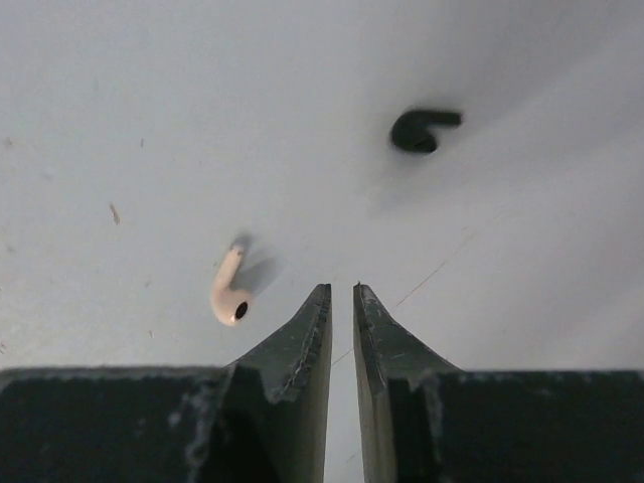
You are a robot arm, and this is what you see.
depth at the point at 186,135	149 millimetres
the point at 546,273 depth value	222 millimetres
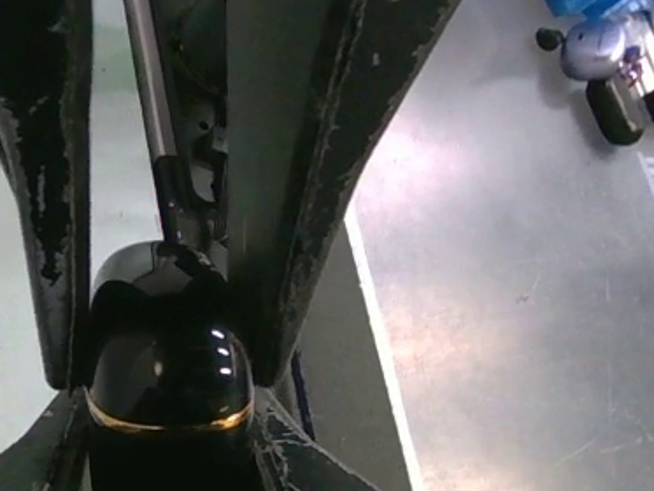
depth at the point at 495,334	521 millimetres
the point at 139,158 depth value	420 millimetres
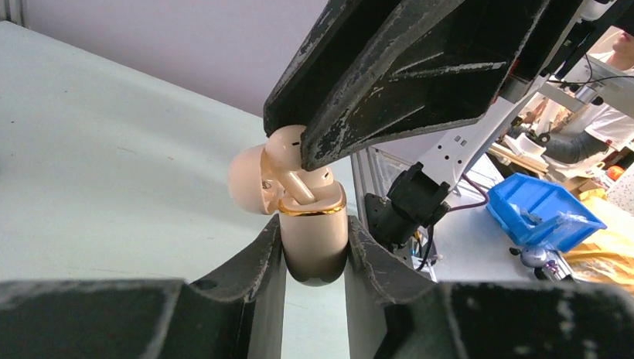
depth at the point at 312,249	103 millimetres
the point at 30,162 depth value	411 millimetres
